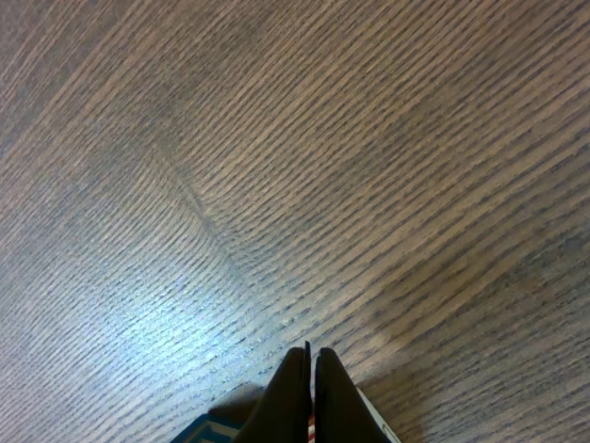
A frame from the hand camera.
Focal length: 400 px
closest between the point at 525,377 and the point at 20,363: point at 525,377
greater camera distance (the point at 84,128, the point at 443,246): point at 84,128
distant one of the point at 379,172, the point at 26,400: point at 26,400
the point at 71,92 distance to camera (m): 0.152
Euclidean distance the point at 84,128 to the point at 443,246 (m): 0.133
